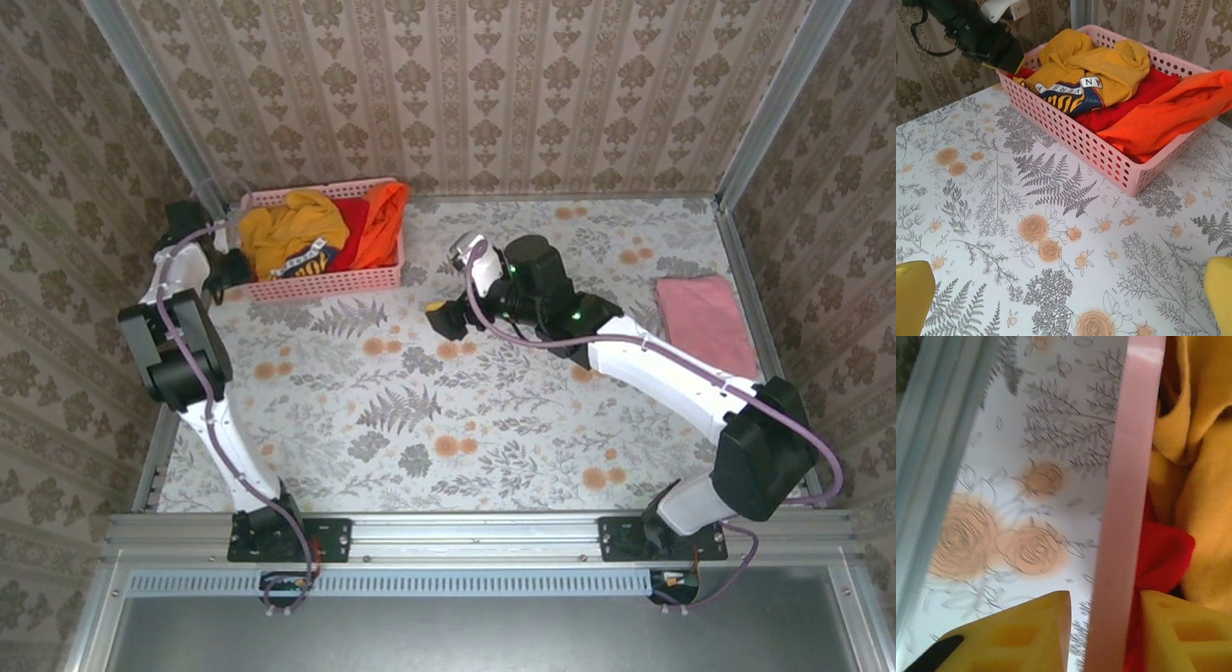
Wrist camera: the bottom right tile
how far do the fingers have to go forward to get to the basket at (1132, 436)
Answer: Approx. 0.9 cm.
With depth held fixed, what translation aligns the gripper with the basket at (1132, 436)?
Answer: Right: 0.8 cm / up: 5.4 cm.
